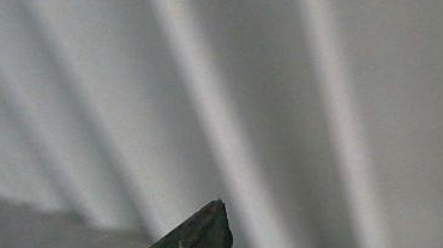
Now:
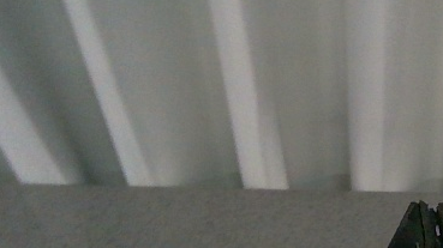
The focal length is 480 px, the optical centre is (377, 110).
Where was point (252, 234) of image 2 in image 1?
out of view
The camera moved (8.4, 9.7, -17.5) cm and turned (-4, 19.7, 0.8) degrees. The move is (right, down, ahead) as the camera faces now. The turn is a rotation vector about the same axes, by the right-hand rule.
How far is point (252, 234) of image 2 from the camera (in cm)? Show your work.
In image 1: out of view, so can't triangulate
Estimated depth ≈ 54.6 cm
